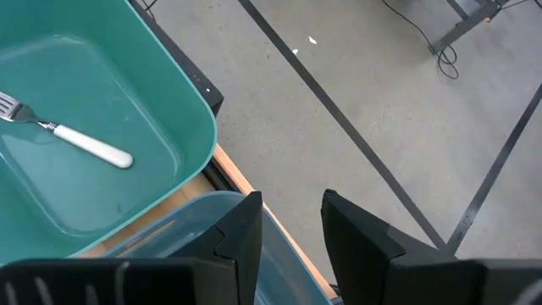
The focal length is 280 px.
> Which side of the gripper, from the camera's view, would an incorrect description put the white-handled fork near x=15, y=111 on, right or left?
Right.
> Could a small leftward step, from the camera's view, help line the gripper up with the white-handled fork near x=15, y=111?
Yes.
